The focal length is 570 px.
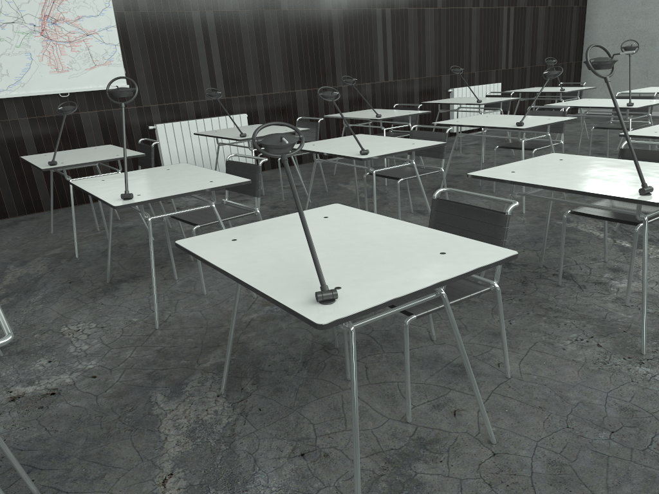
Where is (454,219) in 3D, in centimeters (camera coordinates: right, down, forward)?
(48, -11, 217)

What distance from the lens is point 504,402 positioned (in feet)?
6.80

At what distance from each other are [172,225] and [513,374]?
326 centimetres

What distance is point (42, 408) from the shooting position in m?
2.24

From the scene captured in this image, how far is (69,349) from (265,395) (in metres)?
1.09

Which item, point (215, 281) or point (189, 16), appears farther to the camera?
point (189, 16)

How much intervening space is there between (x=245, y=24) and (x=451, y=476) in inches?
223

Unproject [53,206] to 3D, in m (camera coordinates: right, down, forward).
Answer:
(-2.68, -0.40, 5.55)

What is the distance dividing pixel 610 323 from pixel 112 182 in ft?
8.57

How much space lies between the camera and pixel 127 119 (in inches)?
227

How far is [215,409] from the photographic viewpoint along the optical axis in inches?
84.8

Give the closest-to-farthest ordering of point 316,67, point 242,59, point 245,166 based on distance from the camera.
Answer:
1. point 245,166
2. point 242,59
3. point 316,67

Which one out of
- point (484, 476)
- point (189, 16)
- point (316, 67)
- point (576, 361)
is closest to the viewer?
point (484, 476)

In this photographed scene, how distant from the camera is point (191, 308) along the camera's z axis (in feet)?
10.0

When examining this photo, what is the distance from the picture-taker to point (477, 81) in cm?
858

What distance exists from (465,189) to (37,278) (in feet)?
11.7

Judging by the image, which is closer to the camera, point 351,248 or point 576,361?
point 351,248

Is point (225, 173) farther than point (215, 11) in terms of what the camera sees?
No

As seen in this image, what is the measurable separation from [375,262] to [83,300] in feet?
7.42

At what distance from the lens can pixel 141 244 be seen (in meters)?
4.26

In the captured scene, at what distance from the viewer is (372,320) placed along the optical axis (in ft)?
5.13

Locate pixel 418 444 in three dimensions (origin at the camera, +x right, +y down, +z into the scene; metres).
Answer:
(0.30, 0.65, 1.89)

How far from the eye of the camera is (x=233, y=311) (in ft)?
6.80
